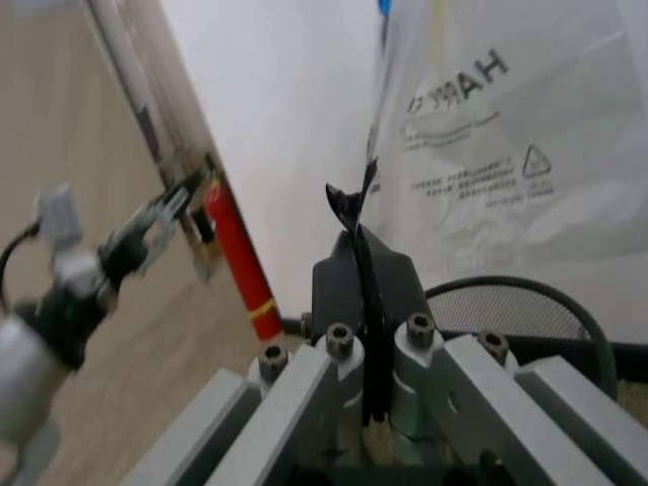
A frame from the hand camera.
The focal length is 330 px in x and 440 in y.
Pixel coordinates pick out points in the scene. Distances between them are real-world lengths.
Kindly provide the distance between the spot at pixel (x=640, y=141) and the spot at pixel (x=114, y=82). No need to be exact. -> 95 in.
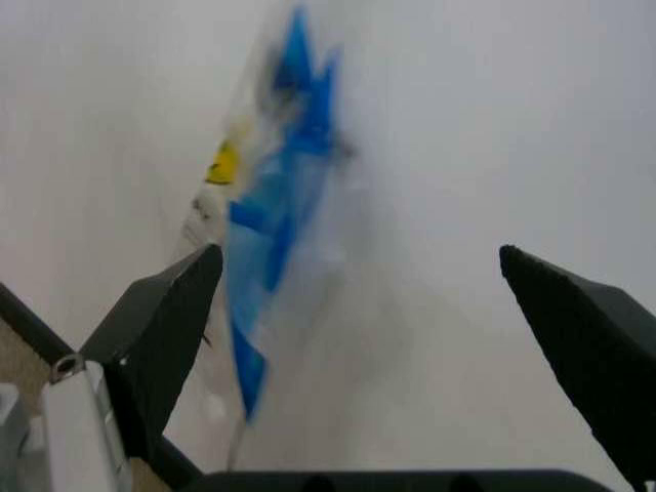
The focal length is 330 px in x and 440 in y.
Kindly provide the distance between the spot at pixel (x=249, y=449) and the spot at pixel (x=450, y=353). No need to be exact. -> 11 in.
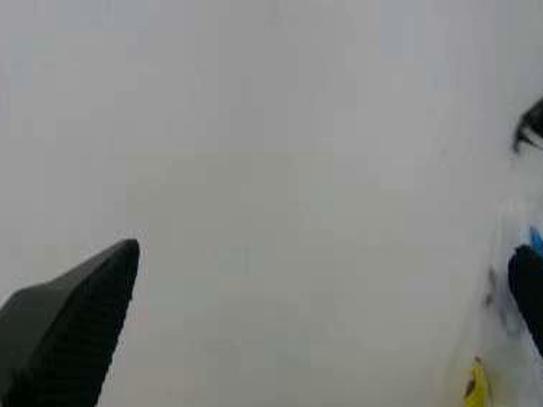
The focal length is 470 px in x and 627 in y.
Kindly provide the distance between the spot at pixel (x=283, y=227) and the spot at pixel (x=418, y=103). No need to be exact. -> 6 in.
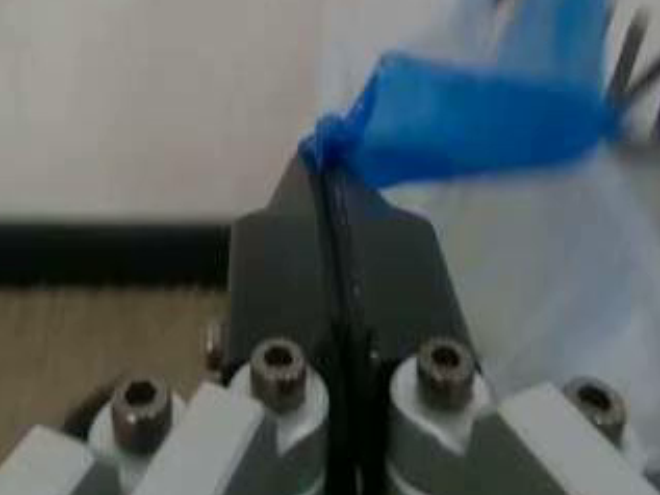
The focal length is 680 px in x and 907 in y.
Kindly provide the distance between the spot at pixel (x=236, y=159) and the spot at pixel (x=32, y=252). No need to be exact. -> 6 in.
